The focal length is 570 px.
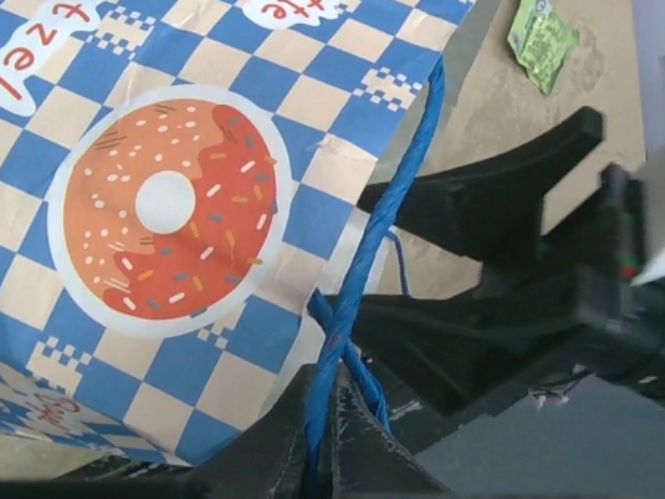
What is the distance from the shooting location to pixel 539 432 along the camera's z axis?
63.6cm

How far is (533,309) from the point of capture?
0.20 metres

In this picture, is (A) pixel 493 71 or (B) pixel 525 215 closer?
(B) pixel 525 215

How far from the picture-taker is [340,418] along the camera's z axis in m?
0.10

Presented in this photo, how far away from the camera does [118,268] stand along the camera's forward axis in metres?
0.12

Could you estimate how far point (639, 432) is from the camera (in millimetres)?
750

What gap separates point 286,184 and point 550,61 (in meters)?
0.57

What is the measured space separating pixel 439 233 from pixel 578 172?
1.418 ft

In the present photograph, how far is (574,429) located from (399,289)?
1.074 ft

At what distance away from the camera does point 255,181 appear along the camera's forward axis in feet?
0.39

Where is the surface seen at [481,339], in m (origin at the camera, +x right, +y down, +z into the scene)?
(0.055, 0.033, 0.207)

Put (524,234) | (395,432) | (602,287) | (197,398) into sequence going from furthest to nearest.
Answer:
1. (395,432)
2. (524,234)
3. (602,287)
4. (197,398)

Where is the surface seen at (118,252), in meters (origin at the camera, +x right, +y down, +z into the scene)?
(-0.044, 0.001, 0.120)

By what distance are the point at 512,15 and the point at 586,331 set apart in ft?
1.60

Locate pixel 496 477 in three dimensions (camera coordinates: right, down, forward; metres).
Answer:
(0.178, 0.247, 0.601)

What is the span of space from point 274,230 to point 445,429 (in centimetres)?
49.4

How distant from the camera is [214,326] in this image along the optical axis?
115 millimetres

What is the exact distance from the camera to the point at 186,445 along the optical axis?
0.12m

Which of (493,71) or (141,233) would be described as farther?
(493,71)

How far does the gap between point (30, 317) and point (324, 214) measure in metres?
0.07

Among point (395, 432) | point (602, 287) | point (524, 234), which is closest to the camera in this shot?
point (602, 287)

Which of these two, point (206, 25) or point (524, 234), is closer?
point (206, 25)

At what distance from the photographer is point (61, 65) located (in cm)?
13.3
